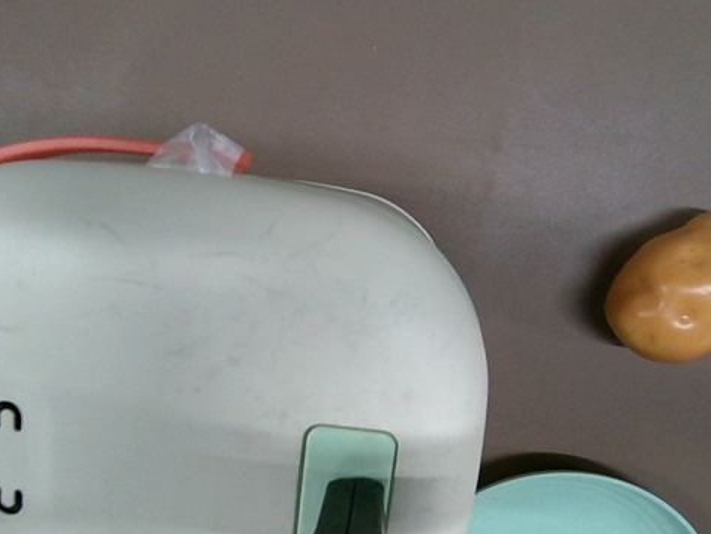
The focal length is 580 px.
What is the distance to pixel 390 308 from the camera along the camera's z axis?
0.490ft

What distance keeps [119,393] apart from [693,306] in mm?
250

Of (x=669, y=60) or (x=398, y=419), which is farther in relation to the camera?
(x=669, y=60)

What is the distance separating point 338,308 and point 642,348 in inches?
8.04

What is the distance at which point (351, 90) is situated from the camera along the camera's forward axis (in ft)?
1.054

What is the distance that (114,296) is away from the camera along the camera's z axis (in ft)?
0.500

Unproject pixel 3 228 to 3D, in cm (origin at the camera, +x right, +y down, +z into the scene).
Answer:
(-9.1, -1.0, 15.7)

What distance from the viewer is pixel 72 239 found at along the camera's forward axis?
0.154 meters

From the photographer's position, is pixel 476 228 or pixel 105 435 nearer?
pixel 105 435

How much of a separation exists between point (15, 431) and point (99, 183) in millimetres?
71

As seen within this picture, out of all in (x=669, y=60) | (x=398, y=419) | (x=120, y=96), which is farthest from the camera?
(x=120, y=96)

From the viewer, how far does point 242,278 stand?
0.492ft

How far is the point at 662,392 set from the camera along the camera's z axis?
0.325 metres

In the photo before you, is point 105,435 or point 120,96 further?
point 120,96

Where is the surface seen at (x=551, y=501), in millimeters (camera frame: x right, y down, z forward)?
(117, 141, 330)

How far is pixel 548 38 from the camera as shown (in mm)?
307

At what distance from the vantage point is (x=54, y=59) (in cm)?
33.6

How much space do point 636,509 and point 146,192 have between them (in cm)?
31.9

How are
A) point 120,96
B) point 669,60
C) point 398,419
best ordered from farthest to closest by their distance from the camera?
point 120,96, point 669,60, point 398,419

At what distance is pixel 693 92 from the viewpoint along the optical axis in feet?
0.994

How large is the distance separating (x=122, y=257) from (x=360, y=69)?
206 mm

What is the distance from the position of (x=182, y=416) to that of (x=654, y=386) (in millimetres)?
282

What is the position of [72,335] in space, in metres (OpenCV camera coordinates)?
(-0.073, 0.018, 0.154)
